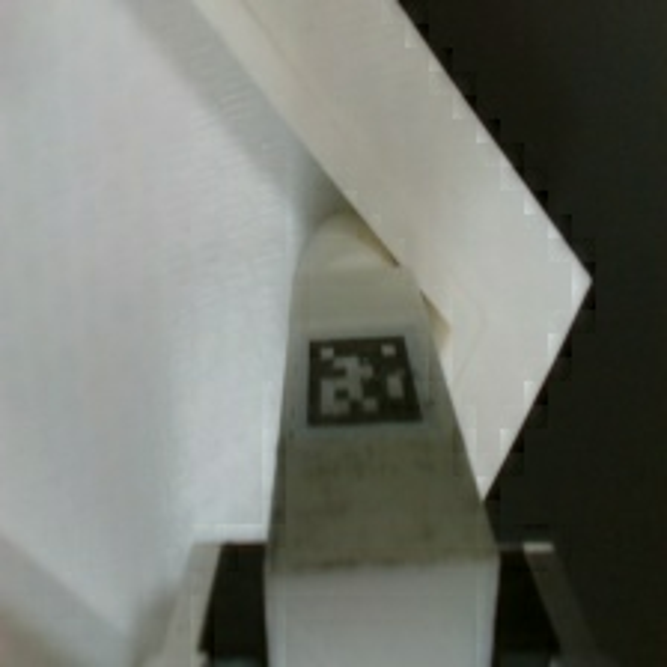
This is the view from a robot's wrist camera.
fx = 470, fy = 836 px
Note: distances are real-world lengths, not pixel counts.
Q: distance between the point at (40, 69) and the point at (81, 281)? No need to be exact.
around 35 millimeters
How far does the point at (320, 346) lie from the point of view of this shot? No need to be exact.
around 88 millimeters
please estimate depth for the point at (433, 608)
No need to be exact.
around 60 millimeters
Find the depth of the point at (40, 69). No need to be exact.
around 130 millimeters
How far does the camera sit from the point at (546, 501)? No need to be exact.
around 170 millimeters
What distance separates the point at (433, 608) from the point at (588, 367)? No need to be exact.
around 124 millimeters
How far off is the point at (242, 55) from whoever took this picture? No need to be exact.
around 107 millimeters
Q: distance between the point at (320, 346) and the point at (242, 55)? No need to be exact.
around 45 millimeters
